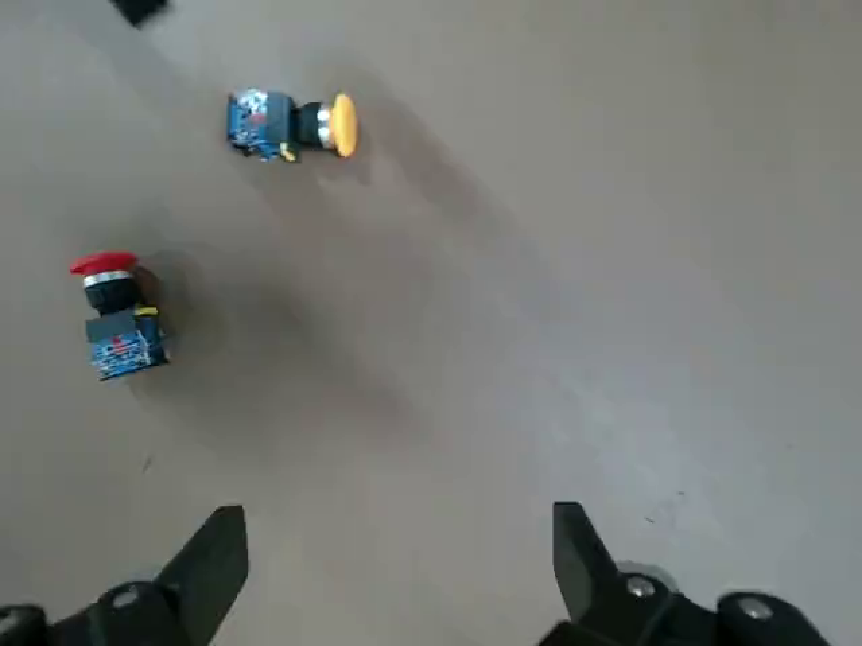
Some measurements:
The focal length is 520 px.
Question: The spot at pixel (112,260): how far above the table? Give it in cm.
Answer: Its height is 2.3 cm.

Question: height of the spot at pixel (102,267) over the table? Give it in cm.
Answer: It's 2.4 cm up.

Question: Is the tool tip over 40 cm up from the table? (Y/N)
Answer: N

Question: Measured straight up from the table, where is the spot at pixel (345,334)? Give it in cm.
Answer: Its height is 0.0 cm.

